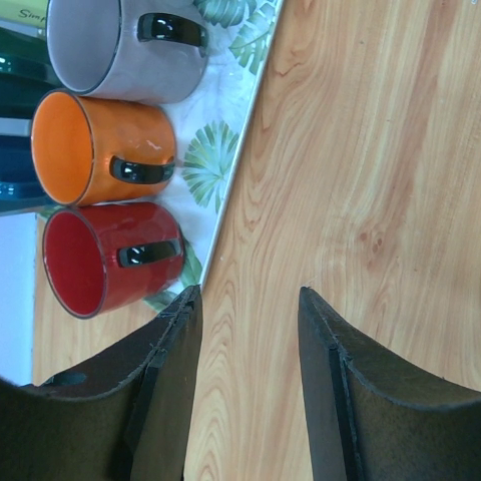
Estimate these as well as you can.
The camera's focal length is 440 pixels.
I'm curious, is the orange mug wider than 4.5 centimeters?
yes
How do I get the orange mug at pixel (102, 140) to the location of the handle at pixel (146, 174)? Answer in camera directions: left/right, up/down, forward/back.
right: 2.8 centimeters, down: 2.2 centimeters, forward: 1.4 centimeters
